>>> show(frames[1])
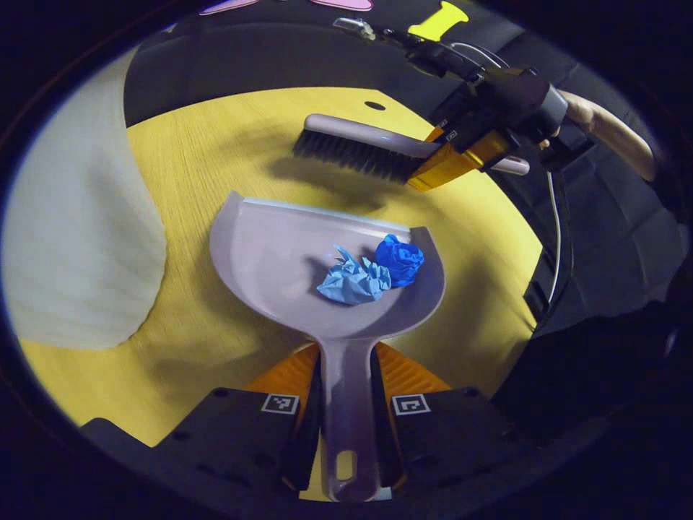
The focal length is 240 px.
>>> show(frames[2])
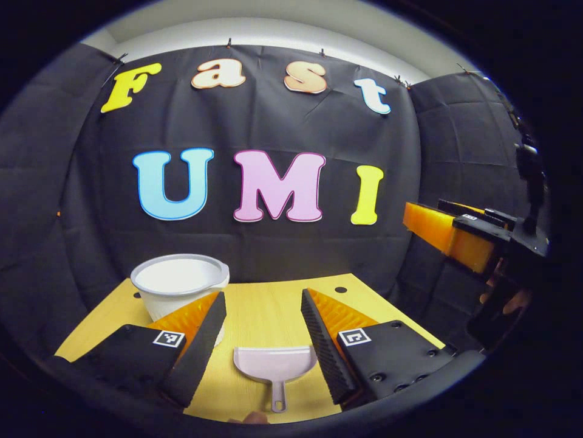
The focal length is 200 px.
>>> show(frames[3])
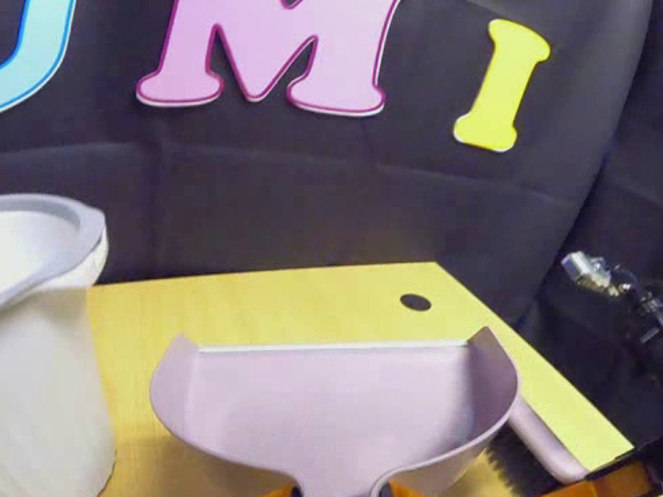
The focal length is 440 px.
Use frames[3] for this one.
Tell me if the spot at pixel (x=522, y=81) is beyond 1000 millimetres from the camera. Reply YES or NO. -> NO.
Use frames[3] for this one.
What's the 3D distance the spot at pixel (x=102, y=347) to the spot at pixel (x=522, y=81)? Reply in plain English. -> The estimated distance from the spot at pixel (x=522, y=81) to the spot at pixel (x=102, y=347) is 800 millimetres.
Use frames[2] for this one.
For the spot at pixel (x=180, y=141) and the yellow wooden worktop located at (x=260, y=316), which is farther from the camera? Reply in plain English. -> Looking at the spot at pixel (x=180, y=141) and the yellow wooden worktop located at (x=260, y=316), the one further back is the yellow wooden worktop located at (x=260, y=316).
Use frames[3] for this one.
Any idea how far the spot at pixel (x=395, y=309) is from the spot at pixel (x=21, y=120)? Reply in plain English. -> distance from the spot at pixel (x=395, y=309) to the spot at pixel (x=21, y=120) is roughly 625 millimetres
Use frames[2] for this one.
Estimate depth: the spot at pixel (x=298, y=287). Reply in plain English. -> The distance between the lens and the spot at pixel (x=298, y=287) is 781 millimetres.
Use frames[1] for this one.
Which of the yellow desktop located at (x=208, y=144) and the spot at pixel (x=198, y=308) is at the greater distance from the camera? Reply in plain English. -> Between the yellow desktop located at (x=208, y=144) and the spot at pixel (x=198, y=308), the more distant from the lens is the yellow desktop located at (x=208, y=144).
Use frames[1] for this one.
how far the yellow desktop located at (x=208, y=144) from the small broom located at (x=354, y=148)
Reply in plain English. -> The distance separating the yellow desktop located at (x=208, y=144) and the small broom located at (x=354, y=148) is roughly 227 millimetres.
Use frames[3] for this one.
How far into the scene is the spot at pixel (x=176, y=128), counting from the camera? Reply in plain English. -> The depth of the spot at pixel (x=176, y=128) is 528 millimetres.
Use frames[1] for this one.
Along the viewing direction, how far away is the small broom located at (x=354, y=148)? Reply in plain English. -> Seen from the camera, the small broom located at (x=354, y=148) lies at a depth of 222 millimetres.
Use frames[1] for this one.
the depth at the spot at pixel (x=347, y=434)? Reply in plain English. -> The spot at pixel (x=347, y=434) has a depth from the camera of 81 millimetres.
